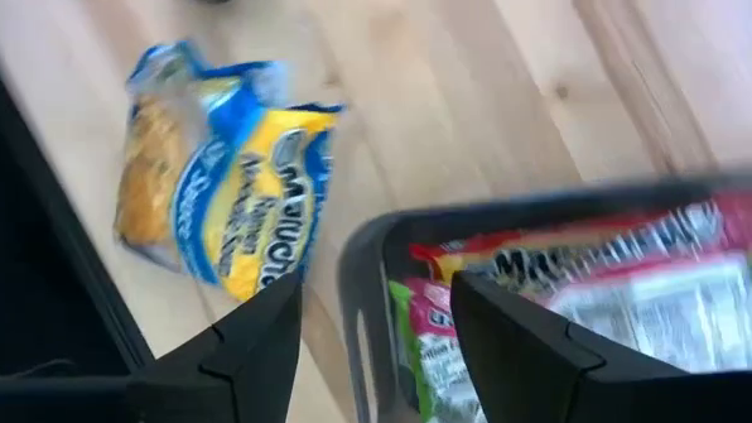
<question>At what distance from the camera does the blue-and-yellow ramen packet appear?</question>
<answer>approx. 17.5 cm</answer>
<question>How much should the claw move across and up or down to aim at the blue-and-yellow ramen packet?</question>
<answer>left by 6.3 cm; up by 0.9 cm</answer>
